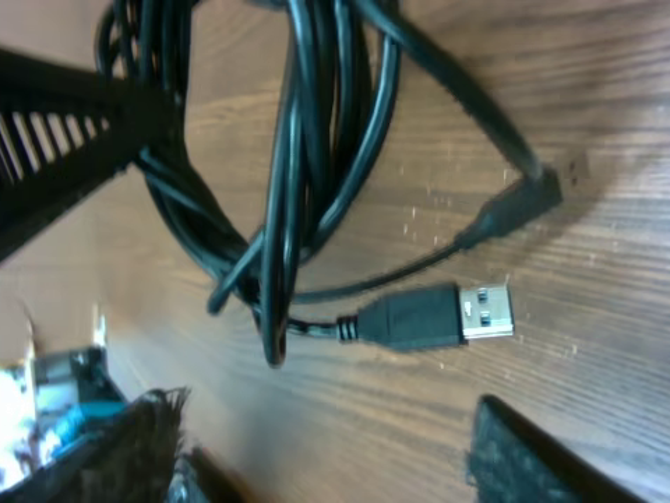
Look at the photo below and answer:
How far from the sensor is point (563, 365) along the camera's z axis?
0.184m

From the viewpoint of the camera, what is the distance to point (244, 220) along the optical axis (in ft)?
1.232

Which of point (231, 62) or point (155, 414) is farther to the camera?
point (231, 62)

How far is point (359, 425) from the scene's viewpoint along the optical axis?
286 mm

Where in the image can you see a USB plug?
(441, 315)

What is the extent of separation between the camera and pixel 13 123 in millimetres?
123

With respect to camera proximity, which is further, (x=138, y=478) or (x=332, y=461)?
(x=332, y=461)

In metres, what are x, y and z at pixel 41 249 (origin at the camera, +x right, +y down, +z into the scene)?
(-0.484, -0.003, 0.739)

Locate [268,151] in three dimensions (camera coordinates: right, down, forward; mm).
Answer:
(-50, -75, 341)

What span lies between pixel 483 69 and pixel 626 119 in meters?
0.065

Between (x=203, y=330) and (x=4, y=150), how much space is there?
1.181 ft

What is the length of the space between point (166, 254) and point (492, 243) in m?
0.419

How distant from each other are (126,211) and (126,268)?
0.281ft

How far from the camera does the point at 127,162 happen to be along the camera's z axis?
145 mm

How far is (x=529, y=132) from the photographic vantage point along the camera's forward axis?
18.7 cm

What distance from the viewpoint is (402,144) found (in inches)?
9.44

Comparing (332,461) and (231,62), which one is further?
(231,62)

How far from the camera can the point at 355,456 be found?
0.954 feet
